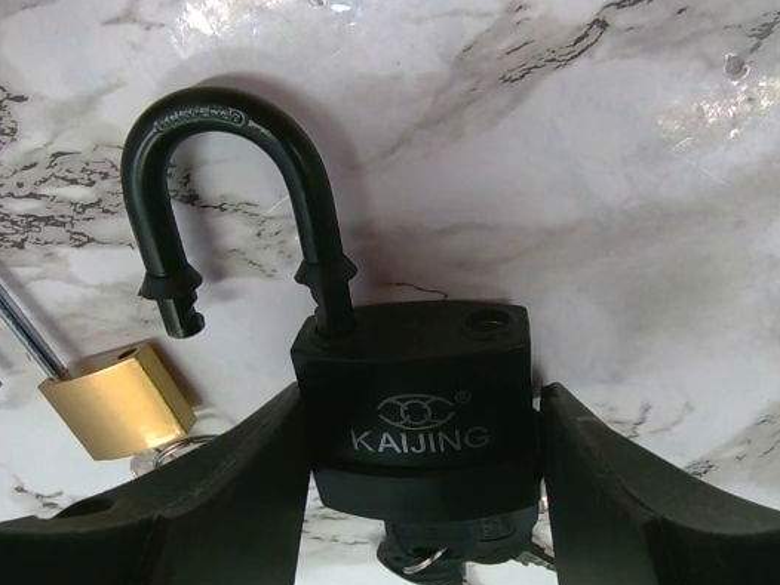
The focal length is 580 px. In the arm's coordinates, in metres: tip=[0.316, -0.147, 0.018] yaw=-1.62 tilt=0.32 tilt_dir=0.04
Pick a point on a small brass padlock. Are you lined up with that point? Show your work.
Small brass padlock: pixel (116, 400)
Where the gripper would land: (428, 386)
Gap right in the picture ≈ -0.080 m
Gap up in the picture ≈ -0.002 m
Picture right, in the arm's axes = (cos(yaw), sin(yaw)) = (cos(-1.62), sin(-1.62)) = (-0.049, -0.999)
Picture up, in the arm's axes = (-sin(yaw), cos(yaw)) = (0.999, -0.049)
Move = gap right · picture right + gap up · picture up = -0.080 · (-0.049, -0.999) + (-0.002) · (0.999, -0.049) = (0.002, 0.080) m
Target = tip + move = (0.316, -0.147) + (0.002, 0.080) = (0.318, -0.067) m
Length of the move = √(0.002² + 0.080²) = 0.080 m
Lined up (within 0.02 m)? 0.080 ≥ 0.02, so no
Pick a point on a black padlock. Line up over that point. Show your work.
Black padlock: pixel (417, 397)
Where the gripper would land: (428, 386)
Gap right in the picture ≈ -0.001 m
Gap up in the picture ≈ 0.015 m
Picture right, in the arm's axes = (cos(yaw), sin(yaw)) = (cos(-1.62), sin(-1.62)) = (-0.049, -0.999)
Picture up, in the arm's axes = (-sin(yaw), cos(yaw)) = (0.999, -0.049)
Move = gap right · picture right + gap up · picture up = -0.001 · (-0.049, -0.999) + 0.015 · (0.999, -0.049) = (0.015, 0.000) m
Target = tip + move = (0.316, -0.147) + (0.015, 0.000) = (0.331, -0.147) m
Length of the move = √(0.015² + 0.000²) = 0.015 m
Lined up already (within 0.02 m)? 0.015 < 0.02, so yes
